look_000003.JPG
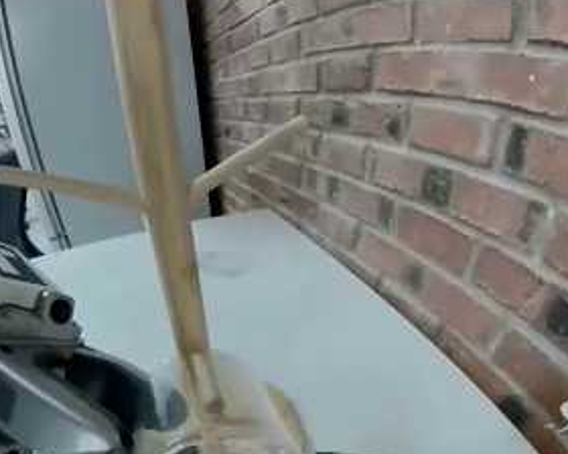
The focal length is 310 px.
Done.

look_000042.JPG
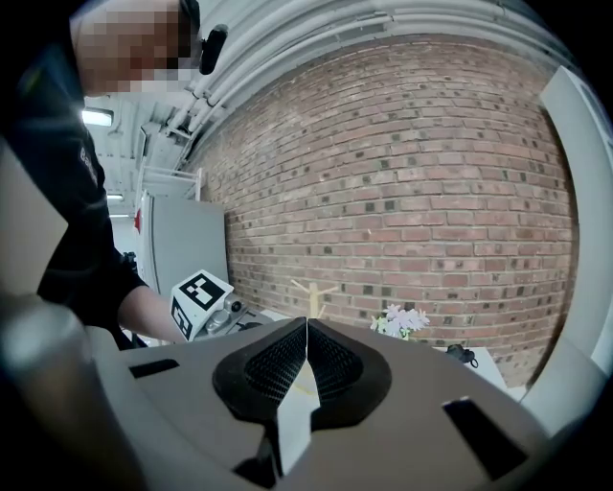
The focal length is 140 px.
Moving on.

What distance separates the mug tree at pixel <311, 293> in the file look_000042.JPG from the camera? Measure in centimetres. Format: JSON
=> {"result_cm": 37.4}
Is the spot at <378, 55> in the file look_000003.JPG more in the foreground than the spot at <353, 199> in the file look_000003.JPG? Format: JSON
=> {"result": true}
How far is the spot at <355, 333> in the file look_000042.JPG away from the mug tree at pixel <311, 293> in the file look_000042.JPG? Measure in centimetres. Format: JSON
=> {"result_cm": 30.3}
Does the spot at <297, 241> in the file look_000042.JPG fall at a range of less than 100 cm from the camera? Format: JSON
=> {"result": true}
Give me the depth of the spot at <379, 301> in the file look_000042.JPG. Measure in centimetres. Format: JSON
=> {"result_cm": 55.9}
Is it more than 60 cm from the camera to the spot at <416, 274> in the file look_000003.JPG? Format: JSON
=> {"result": false}
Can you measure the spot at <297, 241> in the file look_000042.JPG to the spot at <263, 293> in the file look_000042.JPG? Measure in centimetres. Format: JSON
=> {"result_cm": 45.1}
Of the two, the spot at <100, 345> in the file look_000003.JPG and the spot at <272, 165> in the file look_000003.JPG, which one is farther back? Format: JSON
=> {"result": "spot at <272, 165> in the file look_000003.JPG"}
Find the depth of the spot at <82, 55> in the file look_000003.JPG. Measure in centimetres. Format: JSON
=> {"result_cm": 70.1}
